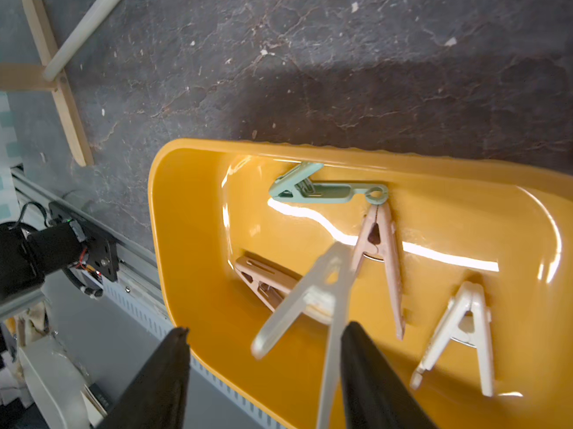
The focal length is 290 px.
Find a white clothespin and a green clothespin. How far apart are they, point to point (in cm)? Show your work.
White clothespin: at (461, 327), depth: about 16.3 cm
Green clothespin: at (292, 189), depth: about 19.4 cm
Difference in the image plane: about 11.6 cm
Depth difference = 19.4 - 16.3 = 3.1 cm
Distance = sqrt(difference in the image plane^2 + depth difference^2) = sqrt(11.6^2 + 3.1^2) = 12.0 cm
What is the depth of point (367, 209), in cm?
18.3
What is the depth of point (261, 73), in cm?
20.8
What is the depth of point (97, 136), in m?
0.37
